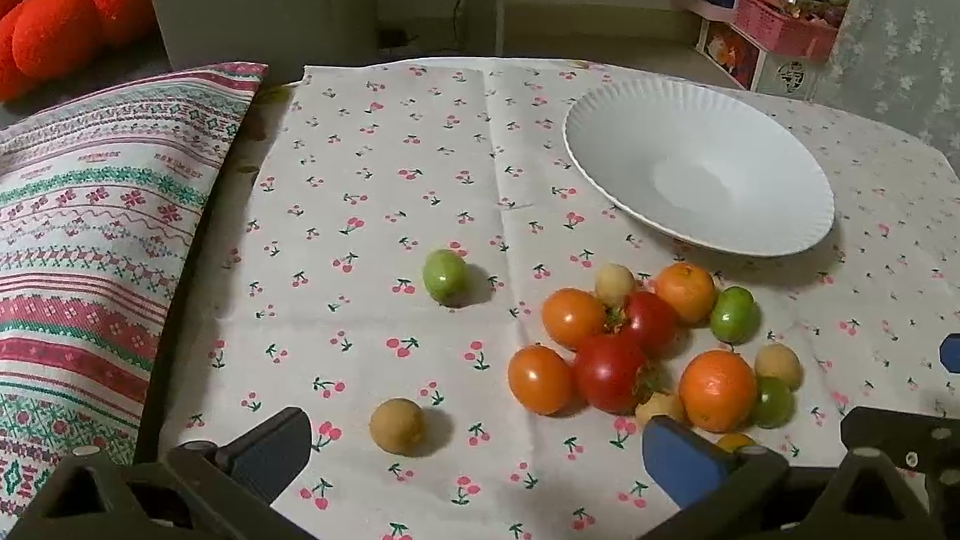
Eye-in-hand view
Question: Would you say the red tomato at x=610, y=365 is narrower than 2 centimeters?
[A] No
[B] Yes
Answer: [A]

Question: which direction does the white ridged plate at x=684, y=158 have to move sideways to be centered in the pic?
[A] right
[B] left
Answer: [B]

Question: which direction in depth does the white ridged plate at x=684, y=158 travel to get to the red tomato at x=610, y=365: farther from the camera or closer to it?
[A] closer
[B] farther
Answer: [A]

Question: is the white ridged plate at x=684, y=158 down or up from the orange at x=719, y=391 in the photo? choose one
[A] down
[B] up
Answer: [B]

